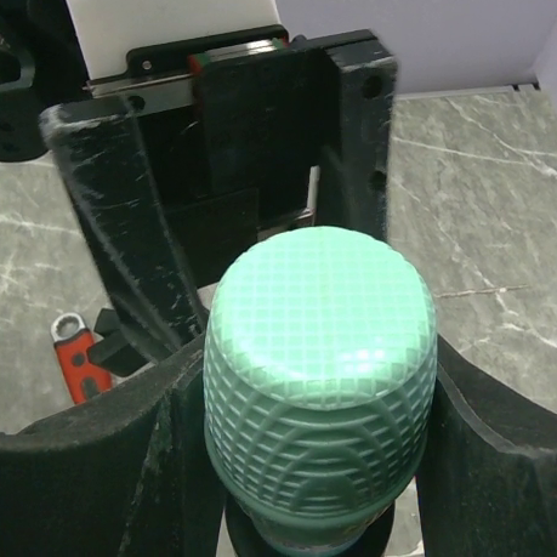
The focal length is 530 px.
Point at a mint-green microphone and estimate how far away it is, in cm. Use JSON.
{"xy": [320, 335], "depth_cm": 7.6}
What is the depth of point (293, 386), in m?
0.072
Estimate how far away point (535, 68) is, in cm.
72.7
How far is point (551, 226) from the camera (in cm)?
59.4
